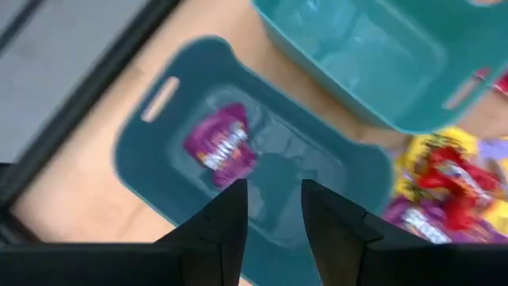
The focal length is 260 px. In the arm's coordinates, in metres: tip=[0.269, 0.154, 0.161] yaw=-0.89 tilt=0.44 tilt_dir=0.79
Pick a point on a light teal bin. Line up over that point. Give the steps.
Light teal bin: at (392, 52)
Going straight down, the gripper lands at: (274, 178)
Gap right in the picture ≈ 0.126 m
Gap up in the picture ≈ 0.132 m
Picture right, in the arm's axes = (cos(yaw), sin(yaw)) = (cos(-0.89), sin(-0.89)) = (0.629, -0.777)
Picture up, in the arm's axes = (-sin(yaw), cos(yaw)) = (0.777, 0.629)
Move = gap right × picture right + gap up × picture up = 0.126 × (0.629, -0.777) + 0.132 × (0.777, 0.629) = (0.182, -0.015) m
New position = tip + move = (0.269, 0.154) + (0.182, -0.015) = (0.451, 0.139) m
Length of the move = √(0.182² + (-0.015)²) = 0.183 m
Lined up already (within 0.02 m)? 0.183 ≥ 0.02, so no
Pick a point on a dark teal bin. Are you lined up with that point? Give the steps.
Dark teal bin: at (302, 151)
Going straight down, the gripper lands at: (274, 178)
Gap right in the picture ≈ 0.030 m
Gap up in the picture ≈ 0.028 m
Picture right, in the arm's axes = (cos(yaw), sin(yaw)) = (cos(-0.89), sin(-0.89)) = (0.629, -0.777)
Picture up, in the arm's axes = (-sin(yaw), cos(yaw)) = (0.777, 0.629)
Move = gap right × picture right + gap up × picture up = 0.030 × (0.629, -0.777) + 0.028 × (0.777, 0.629) = (0.041, -0.006) m
New position = tip + move = (0.269, 0.154) + (0.041, -0.006) = (0.310, 0.148) m
Length of the move = √(0.041² + (-0.006)²) = 0.041 m
Lined up (within 0.02 m)? 0.041 ≥ 0.02, so no
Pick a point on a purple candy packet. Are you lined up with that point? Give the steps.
Purple candy packet: at (418, 218)
Going straight down, the gripper lands at: (274, 178)
Gap right in the picture ≈ 0.134 m
Gap up in the picture ≈ -0.036 m
Picture right, in the arm's axes = (cos(yaw), sin(yaw)) = (cos(-0.89), sin(-0.89)) = (0.629, -0.777)
Picture up, in the arm's axes = (-sin(yaw), cos(yaw)) = (0.777, 0.629)
Move = gap right × picture right + gap up × picture up = 0.134 × (0.629, -0.777) + (-0.036) × (0.777, 0.629) = (0.056, -0.127) m
New position = tip + move = (0.269, 0.154) + (0.056, -0.127) = (0.325, 0.027) m
Length of the move = √(0.056² + (-0.127)²) = 0.139 m
Lined up (within 0.02 m)? 0.139 ≥ 0.02, so no
